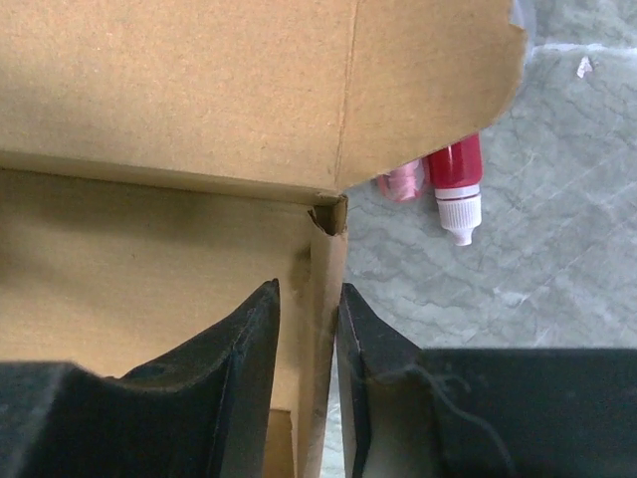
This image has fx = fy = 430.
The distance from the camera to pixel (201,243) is 16.2 cm.
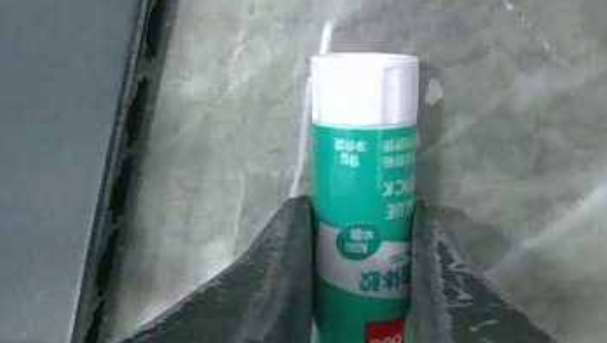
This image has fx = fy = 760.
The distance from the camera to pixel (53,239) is 13.6 cm.
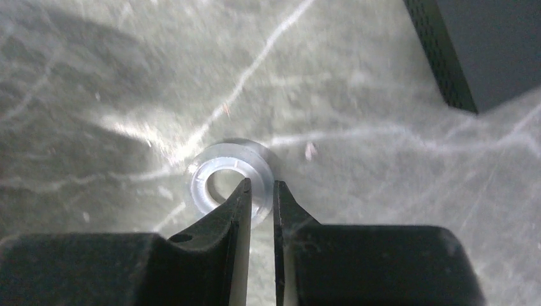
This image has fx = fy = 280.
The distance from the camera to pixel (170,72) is 13.7 cm.
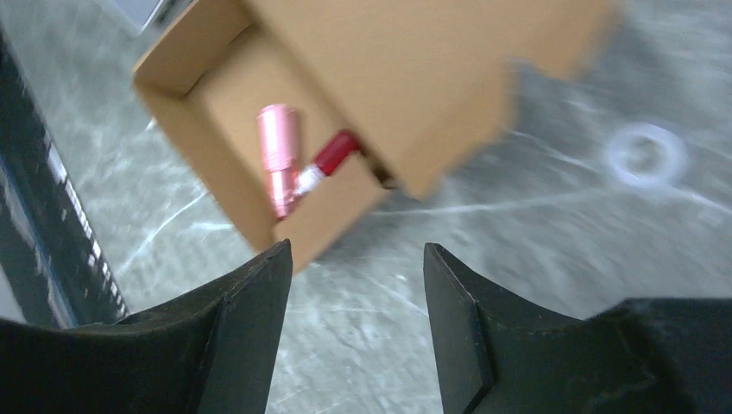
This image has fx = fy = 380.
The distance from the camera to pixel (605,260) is 25.0 cm.
